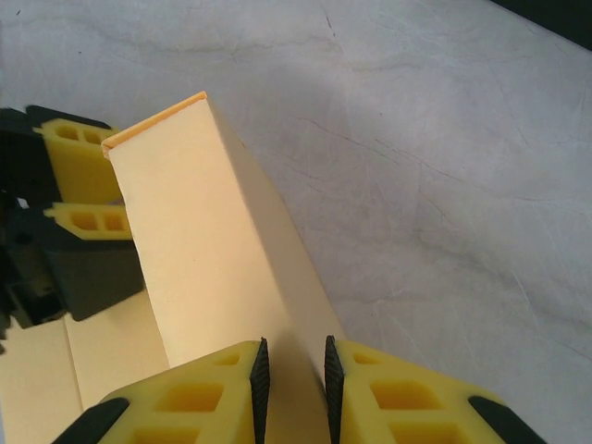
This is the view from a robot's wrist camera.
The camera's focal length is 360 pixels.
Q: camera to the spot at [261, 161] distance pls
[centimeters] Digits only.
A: 22.4
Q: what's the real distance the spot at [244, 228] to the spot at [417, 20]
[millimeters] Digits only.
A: 204
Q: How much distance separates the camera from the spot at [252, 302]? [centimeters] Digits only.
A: 10.0
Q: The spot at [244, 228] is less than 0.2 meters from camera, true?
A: Yes
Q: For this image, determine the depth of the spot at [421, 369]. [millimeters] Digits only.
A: 72
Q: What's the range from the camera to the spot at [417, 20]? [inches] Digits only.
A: 9.1
